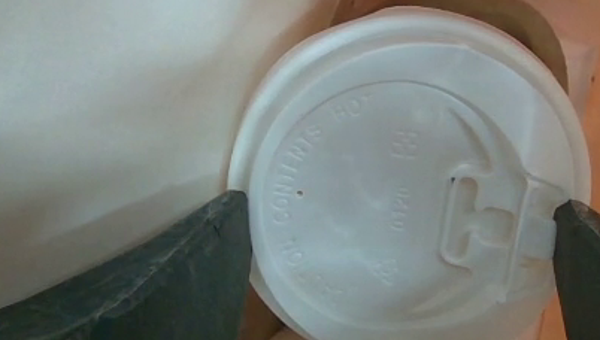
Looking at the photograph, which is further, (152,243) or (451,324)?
(451,324)

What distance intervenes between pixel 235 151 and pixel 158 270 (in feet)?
0.160

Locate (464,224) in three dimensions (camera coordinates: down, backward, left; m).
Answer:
(0.013, -0.144, -0.038)

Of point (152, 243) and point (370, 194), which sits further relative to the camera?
point (370, 194)

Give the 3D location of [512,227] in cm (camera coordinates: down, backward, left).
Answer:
(1.3, -14.1, -4.8)

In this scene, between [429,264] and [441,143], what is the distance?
30 mm

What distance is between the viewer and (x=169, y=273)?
0.105m

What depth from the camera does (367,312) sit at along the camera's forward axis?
0.154 metres

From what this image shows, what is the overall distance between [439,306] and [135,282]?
0.078m

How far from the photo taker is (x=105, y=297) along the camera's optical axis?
9.4 cm

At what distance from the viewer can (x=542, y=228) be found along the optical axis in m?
0.138

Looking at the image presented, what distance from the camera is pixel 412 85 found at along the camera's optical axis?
0.136 metres

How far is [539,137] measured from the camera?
13.4 centimetres

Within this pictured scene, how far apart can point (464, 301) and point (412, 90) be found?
5.3cm

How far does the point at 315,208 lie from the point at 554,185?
2.10 inches

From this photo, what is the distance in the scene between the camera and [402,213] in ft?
0.480

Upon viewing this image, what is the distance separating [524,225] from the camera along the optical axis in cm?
14.0

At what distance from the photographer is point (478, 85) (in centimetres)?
13.3

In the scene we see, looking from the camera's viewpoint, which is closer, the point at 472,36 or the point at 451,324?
the point at 472,36

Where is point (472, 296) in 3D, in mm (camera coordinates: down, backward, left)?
(30, -149, -41)

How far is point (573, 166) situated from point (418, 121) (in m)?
0.036
